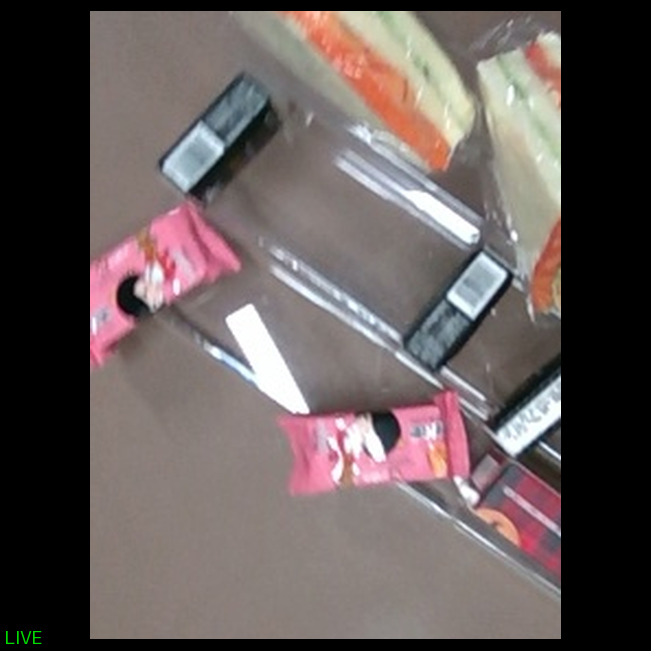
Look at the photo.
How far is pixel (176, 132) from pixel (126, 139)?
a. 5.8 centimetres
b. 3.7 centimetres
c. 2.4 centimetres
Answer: b
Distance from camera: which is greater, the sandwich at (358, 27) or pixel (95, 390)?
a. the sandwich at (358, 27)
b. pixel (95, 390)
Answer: b
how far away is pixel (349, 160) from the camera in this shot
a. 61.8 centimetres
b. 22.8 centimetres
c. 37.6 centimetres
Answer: a
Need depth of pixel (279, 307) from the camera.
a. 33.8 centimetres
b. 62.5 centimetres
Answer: b
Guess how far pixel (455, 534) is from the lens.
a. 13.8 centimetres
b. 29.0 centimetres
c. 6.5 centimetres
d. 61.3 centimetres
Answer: d
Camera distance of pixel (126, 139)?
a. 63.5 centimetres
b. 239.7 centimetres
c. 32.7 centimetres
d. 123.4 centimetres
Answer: a
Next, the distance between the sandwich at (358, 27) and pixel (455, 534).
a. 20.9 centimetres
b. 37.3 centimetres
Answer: b
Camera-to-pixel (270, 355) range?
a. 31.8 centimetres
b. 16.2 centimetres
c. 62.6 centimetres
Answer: c
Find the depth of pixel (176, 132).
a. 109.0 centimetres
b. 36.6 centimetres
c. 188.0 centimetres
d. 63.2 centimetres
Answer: d
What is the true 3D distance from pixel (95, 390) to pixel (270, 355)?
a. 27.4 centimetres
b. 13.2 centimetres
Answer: b
